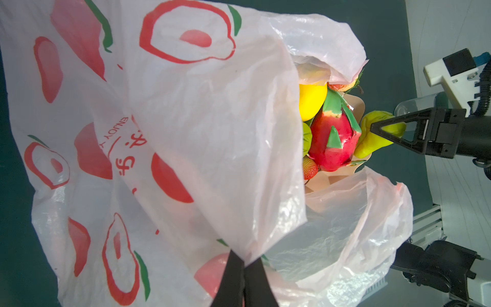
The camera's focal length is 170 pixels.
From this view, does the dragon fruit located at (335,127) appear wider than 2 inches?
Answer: Yes
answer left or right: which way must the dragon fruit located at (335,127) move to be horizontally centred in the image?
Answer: left
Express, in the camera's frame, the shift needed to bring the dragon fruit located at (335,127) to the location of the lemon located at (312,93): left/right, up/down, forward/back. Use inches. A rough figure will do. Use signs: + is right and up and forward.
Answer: -2, 2, -1
